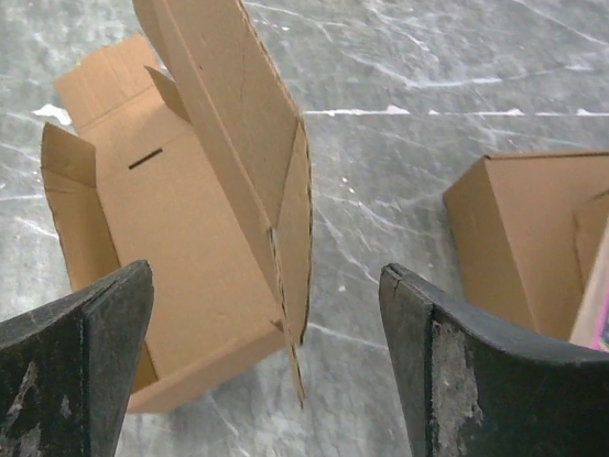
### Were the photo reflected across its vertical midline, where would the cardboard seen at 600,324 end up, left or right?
Left

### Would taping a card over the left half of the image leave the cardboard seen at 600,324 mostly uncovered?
Yes

